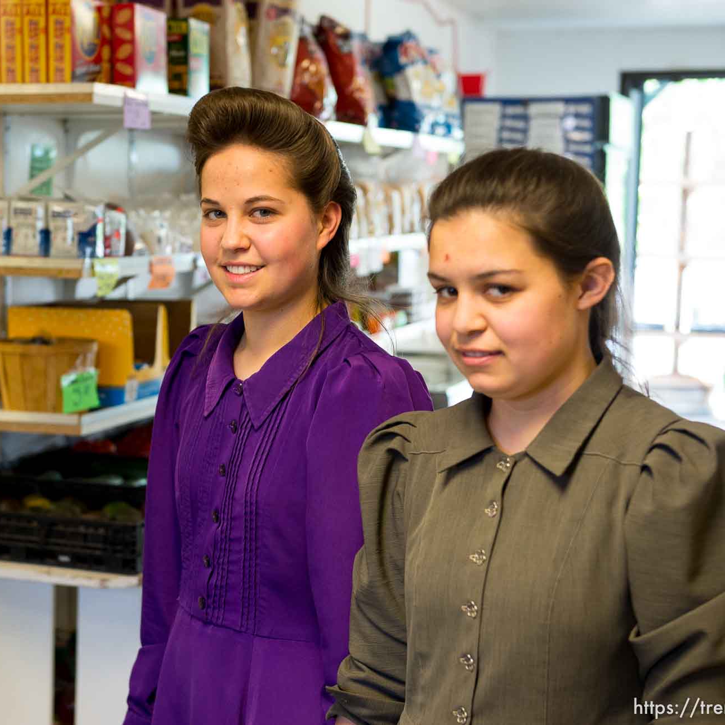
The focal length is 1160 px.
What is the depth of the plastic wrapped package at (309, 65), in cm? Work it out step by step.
Endpoints: (311, 27), (299, 106)
Physical size ~ 25.9 cm
Size in pixels = sqrt((311 - 299)**2 + (106 - 27)**2) = 80 px
Depth = focal length * physical size / size in pixels = 1160 * 25.9 / 80 = 375.6 cm
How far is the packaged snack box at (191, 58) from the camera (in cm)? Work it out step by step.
Endpoints: (188, 18), (188, 97)
Physical size ~ 20.6 cm
Size in pixels = 97 - 18 = 79 px
Depth = focal length * physical size / size in pixels = 1160 * 20.6 / 79 = 302.5 cm
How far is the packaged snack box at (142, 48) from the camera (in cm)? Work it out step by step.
Endpoints: (138, 4), (138, 90)
Physical size ~ 20.5 cm
Size in pixels = 90 - 4 = 86 px
Depth = focal length * physical size / size in pixels = 1160 * 20.5 / 86 = 276.5 cm
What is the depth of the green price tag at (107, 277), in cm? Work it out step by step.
Endpoints: (106, 258), (106, 297)
Physical size ~ 9.0 cm
Size in pixels = 297 - 258 = 39 px
Depth = focal length * physical size / size in pixels = 1160 * 9.0 / 39 = 267.7 cm
